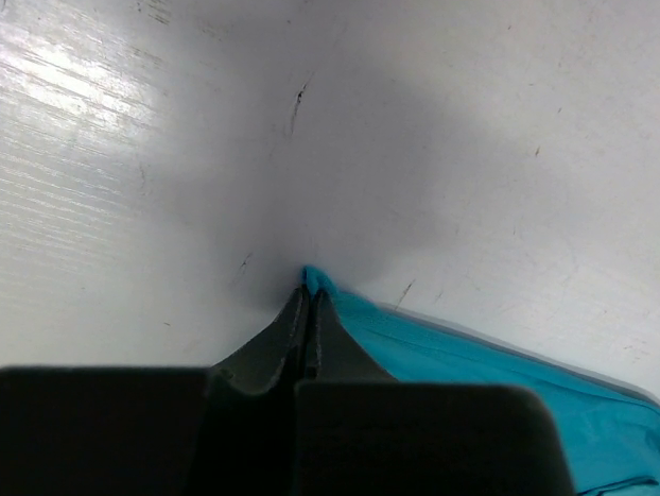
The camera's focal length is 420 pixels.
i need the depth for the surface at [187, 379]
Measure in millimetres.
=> 33
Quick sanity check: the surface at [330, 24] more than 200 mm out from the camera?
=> no
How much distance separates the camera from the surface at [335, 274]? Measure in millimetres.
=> 149
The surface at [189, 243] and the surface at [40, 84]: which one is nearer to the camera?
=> surface at [40, 84]
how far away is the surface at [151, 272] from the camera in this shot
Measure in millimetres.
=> 131
